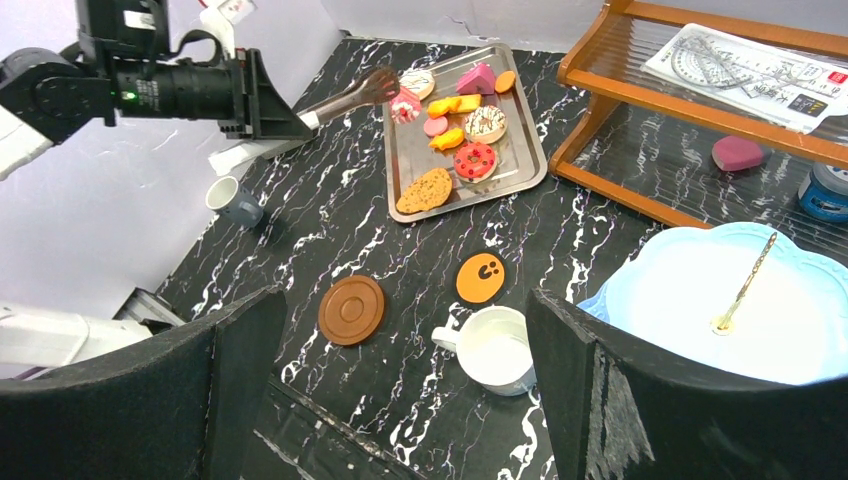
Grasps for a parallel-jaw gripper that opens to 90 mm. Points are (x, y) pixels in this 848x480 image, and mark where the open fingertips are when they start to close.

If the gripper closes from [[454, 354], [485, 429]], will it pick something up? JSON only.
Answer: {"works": false, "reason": "slips"}

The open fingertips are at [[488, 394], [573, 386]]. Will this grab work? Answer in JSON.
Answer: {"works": false, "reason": "finger_hits_object"}

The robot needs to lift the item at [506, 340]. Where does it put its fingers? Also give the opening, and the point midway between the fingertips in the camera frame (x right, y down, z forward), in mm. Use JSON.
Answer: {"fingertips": [[458, 365], [534, 353]], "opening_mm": 89, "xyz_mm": [81, 131, 496]}

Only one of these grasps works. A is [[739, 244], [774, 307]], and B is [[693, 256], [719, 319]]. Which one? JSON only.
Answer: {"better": "A", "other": "misses"}

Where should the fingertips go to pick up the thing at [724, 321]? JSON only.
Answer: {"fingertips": [[728, 265], [779, 285]]}

